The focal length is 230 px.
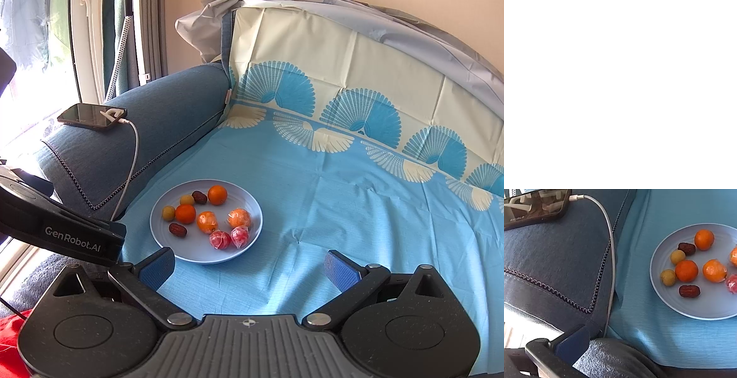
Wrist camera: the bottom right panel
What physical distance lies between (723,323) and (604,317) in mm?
185

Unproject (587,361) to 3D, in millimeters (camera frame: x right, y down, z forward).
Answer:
(-48, 105, 297)

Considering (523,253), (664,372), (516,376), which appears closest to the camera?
(516,376)

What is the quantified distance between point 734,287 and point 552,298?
265mm

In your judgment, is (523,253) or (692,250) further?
(692,250)

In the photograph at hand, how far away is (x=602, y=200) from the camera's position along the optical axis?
1.318 ft

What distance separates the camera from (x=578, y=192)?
14.39 inches

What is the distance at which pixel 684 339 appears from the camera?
32.9cm

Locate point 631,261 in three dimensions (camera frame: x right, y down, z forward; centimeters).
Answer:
(2.0, -4.0, 40.8)

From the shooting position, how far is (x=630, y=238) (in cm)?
44.8

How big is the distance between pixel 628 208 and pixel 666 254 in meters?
0.179

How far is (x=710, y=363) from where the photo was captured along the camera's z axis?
0.302m

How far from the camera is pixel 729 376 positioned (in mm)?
287

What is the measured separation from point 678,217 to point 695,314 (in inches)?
9.05

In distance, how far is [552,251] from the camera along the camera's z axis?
0.306 metres

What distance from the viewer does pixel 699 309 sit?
1.102 ft

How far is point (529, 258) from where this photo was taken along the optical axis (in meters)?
0.294

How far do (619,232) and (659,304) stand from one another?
18.1 centimetres

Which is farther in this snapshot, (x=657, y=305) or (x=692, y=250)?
(x=692, y=250)

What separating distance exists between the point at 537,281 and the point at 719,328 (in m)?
0.267

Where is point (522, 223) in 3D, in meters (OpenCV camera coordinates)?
(-0.154, -0.088, 0.320)

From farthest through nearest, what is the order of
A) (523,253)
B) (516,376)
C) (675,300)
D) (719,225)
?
(719,225) → (675,300) → (523,253) → (516,376)

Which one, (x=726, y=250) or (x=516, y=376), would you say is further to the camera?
(x=726, y=250)
